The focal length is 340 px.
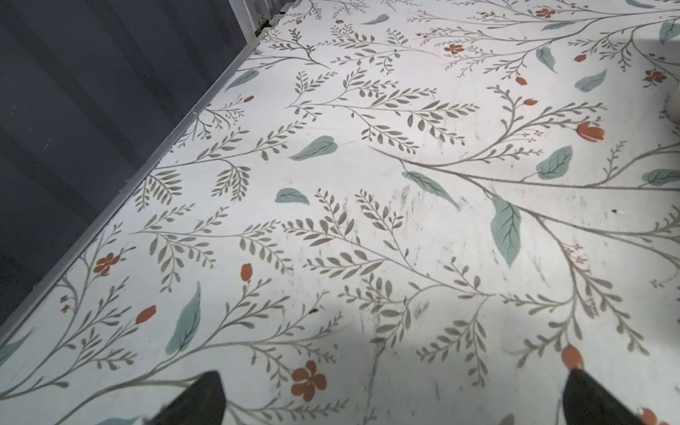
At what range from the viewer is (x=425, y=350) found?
0.144m

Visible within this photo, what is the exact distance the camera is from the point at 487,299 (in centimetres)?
14.8

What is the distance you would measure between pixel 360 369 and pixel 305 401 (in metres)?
0.025

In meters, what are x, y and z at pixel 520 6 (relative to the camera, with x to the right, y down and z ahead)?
(0.165, -0.176, 0.281)

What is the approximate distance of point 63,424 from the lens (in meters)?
0.168

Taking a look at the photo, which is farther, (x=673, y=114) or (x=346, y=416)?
(x=673, y=114)

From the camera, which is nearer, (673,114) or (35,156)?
(673,114)

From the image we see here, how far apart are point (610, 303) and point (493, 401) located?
6.6cm

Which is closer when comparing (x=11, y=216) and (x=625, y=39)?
(x=625, y=39)

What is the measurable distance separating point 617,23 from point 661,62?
56 mm

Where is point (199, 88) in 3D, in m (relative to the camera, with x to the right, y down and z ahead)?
(-0.148, -0.126, 0.392)

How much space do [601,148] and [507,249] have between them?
0.292 feet

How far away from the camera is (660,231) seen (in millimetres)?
143

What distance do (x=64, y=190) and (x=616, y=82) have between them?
1.344 ft

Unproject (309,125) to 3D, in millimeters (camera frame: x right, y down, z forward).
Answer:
(-20, -59, 249)

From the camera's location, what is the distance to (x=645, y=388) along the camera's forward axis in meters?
0.114

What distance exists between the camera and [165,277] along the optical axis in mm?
201

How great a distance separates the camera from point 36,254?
0.285 meters

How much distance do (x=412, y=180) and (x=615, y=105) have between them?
0.142m

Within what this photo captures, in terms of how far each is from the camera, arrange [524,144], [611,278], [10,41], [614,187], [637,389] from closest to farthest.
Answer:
1. [637,389]
2. [611,278]
3. [614,187]
4. [524,144]
5. [10,41]

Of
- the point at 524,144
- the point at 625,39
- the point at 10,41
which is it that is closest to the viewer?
the point at 524,144

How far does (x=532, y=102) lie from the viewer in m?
0.211

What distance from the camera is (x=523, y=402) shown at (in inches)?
4.86
